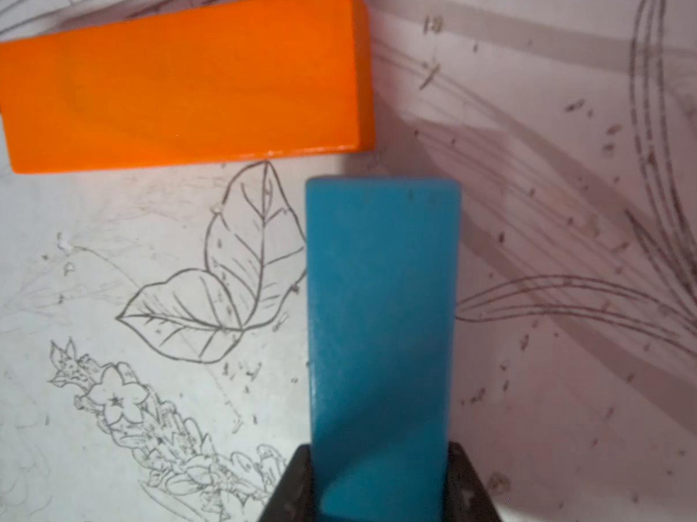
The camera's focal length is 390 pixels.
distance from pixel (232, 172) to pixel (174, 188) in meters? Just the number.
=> 0.018
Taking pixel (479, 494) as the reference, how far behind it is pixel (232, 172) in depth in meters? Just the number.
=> 0.024
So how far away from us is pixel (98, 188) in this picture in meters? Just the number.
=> 0.113
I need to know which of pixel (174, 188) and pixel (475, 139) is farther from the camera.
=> pixel (174, 188)
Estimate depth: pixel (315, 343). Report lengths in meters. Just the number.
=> 0.081
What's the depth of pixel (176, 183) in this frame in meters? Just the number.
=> 0.106
